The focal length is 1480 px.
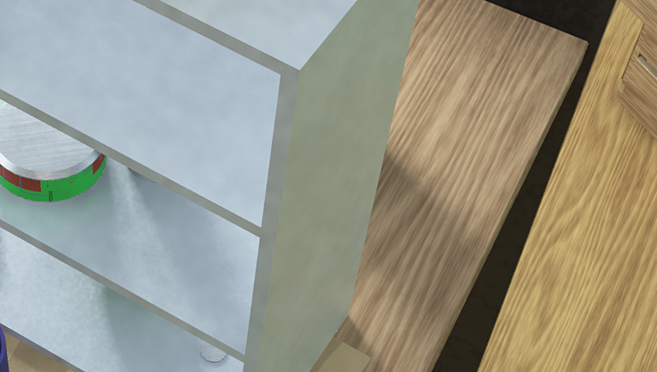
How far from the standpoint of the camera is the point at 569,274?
2.203m

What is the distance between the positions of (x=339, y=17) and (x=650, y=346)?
145.3 centimetres

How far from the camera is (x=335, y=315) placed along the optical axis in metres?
1.184

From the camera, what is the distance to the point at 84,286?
1.209 meters

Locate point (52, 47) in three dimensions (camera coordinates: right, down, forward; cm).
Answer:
(-18.0, -9.0, 96.5)

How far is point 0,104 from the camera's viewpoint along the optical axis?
3.684 ft

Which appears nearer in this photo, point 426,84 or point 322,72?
point 322,72

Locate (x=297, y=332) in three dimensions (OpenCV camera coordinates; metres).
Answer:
(-0.023, 0.107, 1.080)

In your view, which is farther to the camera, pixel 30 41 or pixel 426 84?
pixel 426 84

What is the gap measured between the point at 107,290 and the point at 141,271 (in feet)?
0.567

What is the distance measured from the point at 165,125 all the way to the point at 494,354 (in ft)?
4.093

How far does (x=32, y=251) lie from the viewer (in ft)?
4.015

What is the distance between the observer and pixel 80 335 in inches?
46.45

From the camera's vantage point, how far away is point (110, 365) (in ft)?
3.828

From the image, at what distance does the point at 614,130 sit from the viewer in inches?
94.04

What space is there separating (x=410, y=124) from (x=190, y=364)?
1.094 ft

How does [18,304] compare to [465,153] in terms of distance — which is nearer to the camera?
[18,304]
